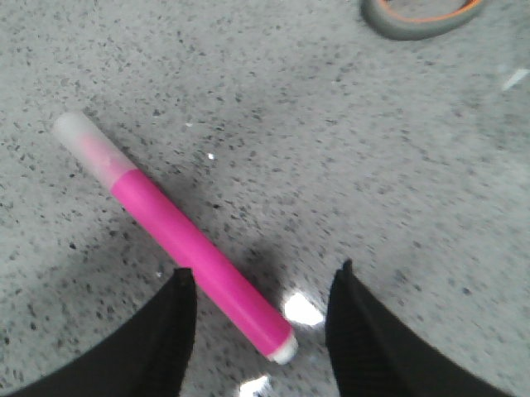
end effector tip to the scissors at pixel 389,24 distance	149 mm
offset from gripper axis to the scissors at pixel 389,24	62 mm right, 73 mm up
